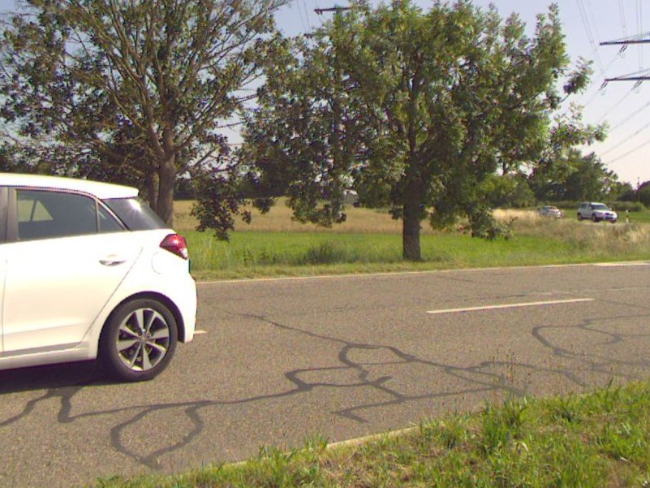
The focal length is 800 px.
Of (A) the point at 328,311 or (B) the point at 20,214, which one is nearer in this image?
(B) the point at 20,214

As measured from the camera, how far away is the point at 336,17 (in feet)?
53.5

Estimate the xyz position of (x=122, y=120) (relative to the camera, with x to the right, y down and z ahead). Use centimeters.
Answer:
(-372, -217, 1432)

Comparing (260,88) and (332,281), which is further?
(260,88)

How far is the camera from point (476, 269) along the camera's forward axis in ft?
45.1

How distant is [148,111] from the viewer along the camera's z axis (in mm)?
14444

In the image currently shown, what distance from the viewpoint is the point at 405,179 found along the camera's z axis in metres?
19.1

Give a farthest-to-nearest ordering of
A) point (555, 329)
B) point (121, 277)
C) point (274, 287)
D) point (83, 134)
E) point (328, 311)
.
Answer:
point (83, 134)
point (274, 287)
point (328, 311)
point (555, 329)
point (121, 277)

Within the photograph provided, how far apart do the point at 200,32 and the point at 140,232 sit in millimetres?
9324

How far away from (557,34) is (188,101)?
786cm

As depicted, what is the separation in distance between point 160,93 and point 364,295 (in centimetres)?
597

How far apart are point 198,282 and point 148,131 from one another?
26.7ft

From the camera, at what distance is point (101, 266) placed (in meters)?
5.57

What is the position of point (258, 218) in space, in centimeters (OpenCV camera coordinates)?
(-453, -169, 5334)

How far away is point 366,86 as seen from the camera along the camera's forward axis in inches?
615

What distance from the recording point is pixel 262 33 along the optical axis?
16.1 meters

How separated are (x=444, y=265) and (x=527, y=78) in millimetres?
5677

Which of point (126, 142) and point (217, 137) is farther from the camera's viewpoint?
point (217, 137)

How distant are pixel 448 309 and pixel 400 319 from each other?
1039mm

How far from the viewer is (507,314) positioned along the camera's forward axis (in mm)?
9280

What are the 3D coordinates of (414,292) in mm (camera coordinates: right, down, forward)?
(1130, 600, 10785)

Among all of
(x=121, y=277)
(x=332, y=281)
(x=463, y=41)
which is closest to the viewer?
(x=121, y=277)

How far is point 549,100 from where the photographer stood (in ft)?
57.4
